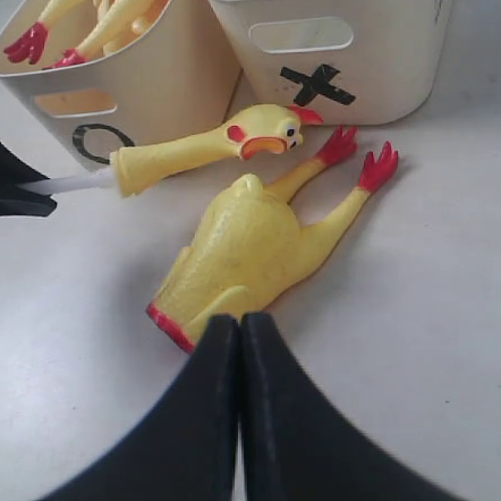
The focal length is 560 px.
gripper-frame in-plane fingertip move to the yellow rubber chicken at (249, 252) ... right: 1 cm and down: 8 cm
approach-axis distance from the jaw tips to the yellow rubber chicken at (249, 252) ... 23 cm
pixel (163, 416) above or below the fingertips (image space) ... below
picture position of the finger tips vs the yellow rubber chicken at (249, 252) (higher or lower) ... lower
